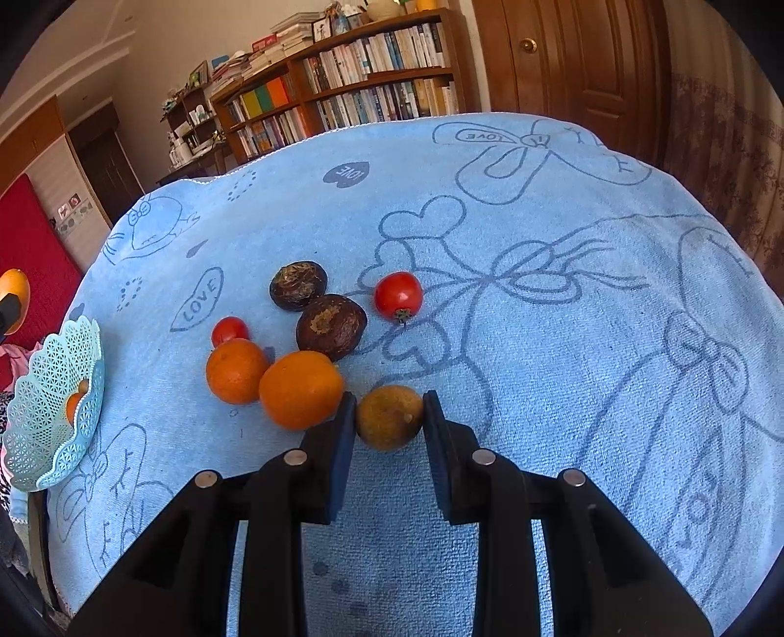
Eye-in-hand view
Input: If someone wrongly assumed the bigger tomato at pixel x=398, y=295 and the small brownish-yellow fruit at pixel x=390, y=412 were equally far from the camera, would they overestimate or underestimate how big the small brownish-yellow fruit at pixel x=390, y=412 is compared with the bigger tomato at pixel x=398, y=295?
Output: overestimate
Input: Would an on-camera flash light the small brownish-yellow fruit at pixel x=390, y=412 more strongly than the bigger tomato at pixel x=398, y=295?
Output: yes
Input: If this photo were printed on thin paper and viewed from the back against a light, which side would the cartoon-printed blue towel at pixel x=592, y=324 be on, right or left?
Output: left
